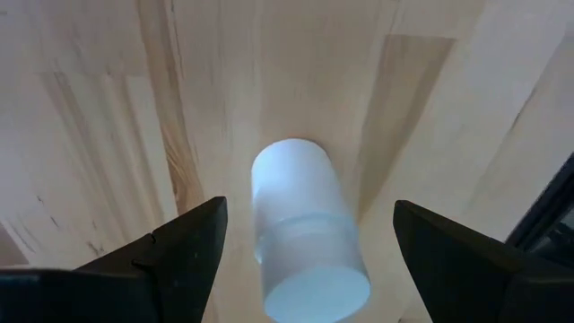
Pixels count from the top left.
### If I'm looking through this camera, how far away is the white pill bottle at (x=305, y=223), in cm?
10.4cm

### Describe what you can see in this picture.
A white, rounded, bottle-like object is on a light wooden surface, with two black gripper fingers on either side.

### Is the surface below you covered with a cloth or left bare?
It is left bare.

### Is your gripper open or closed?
It is open.

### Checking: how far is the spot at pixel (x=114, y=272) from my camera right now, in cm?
5.6cm

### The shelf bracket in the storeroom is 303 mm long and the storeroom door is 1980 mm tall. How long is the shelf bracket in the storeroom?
The shelf bracket is 303 mm long.

